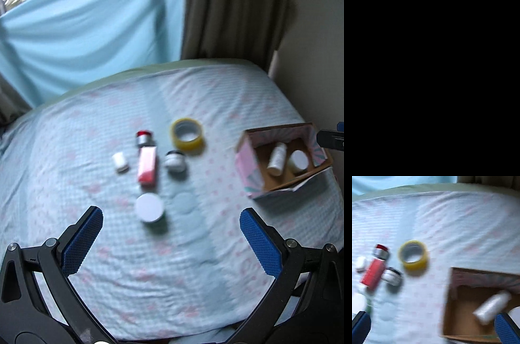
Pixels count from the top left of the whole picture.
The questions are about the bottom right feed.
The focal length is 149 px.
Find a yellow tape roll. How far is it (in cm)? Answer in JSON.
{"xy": [414, 254], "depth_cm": 51.9}
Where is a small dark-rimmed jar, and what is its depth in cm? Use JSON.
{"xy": [393, 277], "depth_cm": 45.0}
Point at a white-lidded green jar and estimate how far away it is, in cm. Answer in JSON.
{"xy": [358, 302], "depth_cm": 41.9}
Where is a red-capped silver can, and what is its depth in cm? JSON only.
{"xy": [381, 252], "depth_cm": 50.1}
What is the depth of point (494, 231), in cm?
50.9
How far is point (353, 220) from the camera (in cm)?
66.2
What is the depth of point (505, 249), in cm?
47.2
